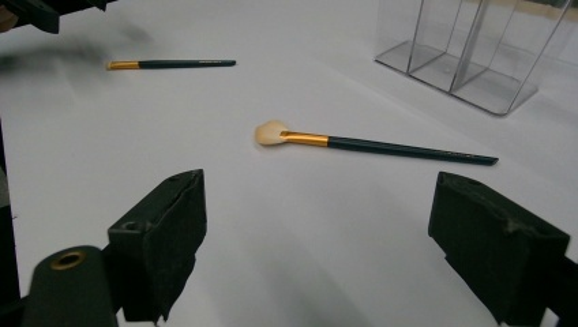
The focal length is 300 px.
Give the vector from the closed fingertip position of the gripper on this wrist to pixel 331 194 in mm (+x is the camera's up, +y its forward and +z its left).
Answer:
(-12, 72, -18)

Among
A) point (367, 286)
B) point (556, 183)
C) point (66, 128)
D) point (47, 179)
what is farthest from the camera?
point (66, 128)

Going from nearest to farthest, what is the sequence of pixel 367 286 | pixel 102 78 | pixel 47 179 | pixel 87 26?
pixel 367 286, pixel 47 179, pixel 102 78, pixel 87 26

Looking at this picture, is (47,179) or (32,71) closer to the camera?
(47,179)

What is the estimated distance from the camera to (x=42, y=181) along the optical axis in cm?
22.3

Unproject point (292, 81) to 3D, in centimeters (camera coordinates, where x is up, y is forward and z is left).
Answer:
(7.8, 28.0, -0.4)

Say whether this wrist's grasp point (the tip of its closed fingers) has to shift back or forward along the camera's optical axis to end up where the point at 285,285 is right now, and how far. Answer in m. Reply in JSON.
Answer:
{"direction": "forward", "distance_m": 0.037}

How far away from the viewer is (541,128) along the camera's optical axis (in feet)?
0.665

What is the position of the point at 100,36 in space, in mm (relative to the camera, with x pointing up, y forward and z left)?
(178, 410, 263)

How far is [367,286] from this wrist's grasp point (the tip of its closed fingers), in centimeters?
6.9

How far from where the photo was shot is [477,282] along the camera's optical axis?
78 millimetres

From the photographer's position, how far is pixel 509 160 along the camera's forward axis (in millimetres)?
187

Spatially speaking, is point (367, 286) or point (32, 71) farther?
point (32, 71)

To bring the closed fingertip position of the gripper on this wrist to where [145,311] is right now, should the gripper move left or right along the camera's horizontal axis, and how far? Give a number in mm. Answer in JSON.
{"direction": "left", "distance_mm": 42}

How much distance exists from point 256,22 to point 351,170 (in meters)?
0.284

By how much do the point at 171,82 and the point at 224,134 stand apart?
114 mm

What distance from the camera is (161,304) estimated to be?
0.068m

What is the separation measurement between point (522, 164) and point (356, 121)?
10.9cm

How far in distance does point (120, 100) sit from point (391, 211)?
27.2 centimetres

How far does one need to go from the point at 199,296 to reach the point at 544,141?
0.234 metres

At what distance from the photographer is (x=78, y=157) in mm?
239

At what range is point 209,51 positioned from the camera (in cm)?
34.5

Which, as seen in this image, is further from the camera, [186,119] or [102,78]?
[102,78]

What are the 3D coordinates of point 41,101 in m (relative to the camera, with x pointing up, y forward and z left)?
(0.065, 0.305, 0.257)

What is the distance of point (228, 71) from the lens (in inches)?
12.07

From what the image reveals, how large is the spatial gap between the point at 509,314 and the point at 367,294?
7.9 cm

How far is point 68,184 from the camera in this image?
0.714 ft
